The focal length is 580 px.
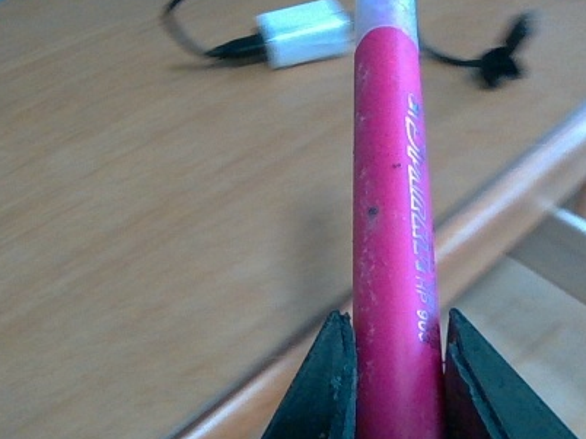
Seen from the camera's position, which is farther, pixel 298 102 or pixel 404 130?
pixel 298 102

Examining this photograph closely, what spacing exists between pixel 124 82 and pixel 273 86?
0.301 ft

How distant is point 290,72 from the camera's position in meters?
0.349

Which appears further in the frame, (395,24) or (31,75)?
(31,75)

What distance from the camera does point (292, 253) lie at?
24.7 cm

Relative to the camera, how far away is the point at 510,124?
0.293 meters

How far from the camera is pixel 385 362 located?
9.1 centimetres

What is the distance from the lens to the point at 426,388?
0.291 feet

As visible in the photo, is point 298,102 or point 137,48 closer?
point 298,102

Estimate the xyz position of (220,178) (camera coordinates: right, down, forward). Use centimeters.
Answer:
(-3.4, -2.0, 28.4)

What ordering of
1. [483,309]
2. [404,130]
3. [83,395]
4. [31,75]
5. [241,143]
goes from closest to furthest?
[404,130], [83,395], [241,143], [31,75], [483,309]

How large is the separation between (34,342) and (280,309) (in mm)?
94

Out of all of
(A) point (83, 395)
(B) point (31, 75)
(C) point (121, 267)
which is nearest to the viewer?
(A) point (83, 395)

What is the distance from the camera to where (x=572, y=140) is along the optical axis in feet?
0.934

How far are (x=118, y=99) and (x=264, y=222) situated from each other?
5.49 inches

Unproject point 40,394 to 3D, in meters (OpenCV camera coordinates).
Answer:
(-0.089, 0.062, 0.210)

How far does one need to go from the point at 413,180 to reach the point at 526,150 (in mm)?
189

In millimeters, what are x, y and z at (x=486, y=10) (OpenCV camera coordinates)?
(128, -138, 376)

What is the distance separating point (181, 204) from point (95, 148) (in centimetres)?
7.2

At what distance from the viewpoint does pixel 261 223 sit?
0.260m

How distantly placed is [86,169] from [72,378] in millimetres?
121

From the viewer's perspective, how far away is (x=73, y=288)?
24.3 cm

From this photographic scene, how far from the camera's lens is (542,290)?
1.493ft
